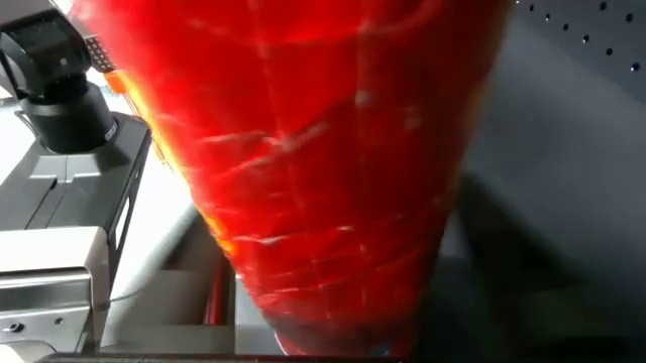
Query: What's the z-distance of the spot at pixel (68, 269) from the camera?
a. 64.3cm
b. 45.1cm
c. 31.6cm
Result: c
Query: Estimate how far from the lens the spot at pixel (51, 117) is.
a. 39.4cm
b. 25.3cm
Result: a
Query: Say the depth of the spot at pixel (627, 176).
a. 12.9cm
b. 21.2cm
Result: b
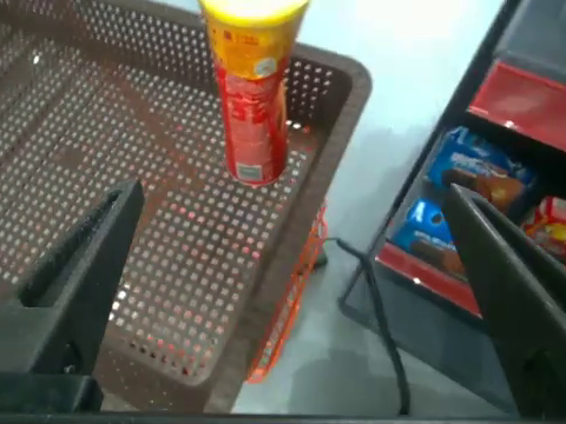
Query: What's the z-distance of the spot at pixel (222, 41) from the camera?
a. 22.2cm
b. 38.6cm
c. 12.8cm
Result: a
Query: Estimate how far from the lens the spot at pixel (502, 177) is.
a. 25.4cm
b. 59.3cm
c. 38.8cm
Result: b
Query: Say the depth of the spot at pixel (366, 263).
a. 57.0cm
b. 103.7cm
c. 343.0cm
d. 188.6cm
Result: b
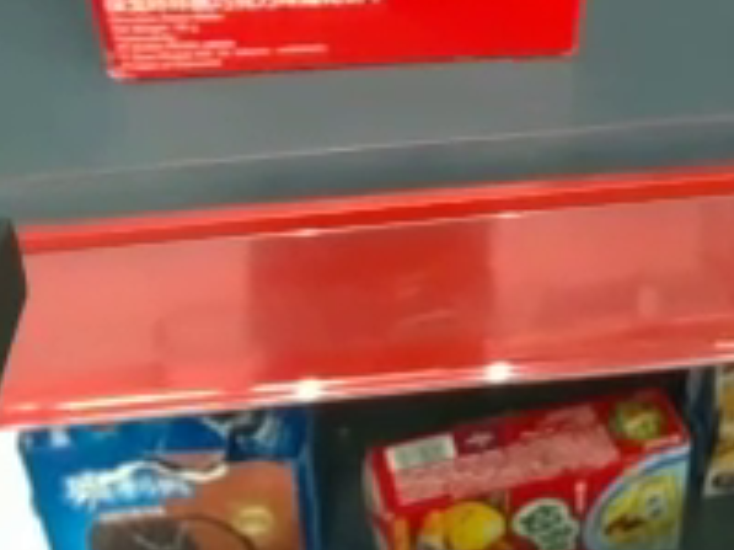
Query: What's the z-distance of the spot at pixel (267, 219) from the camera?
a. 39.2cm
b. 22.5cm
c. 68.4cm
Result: b
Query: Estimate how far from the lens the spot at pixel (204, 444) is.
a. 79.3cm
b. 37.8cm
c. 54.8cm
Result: c
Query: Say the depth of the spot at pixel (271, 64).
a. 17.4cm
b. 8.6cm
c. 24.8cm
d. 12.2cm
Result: c
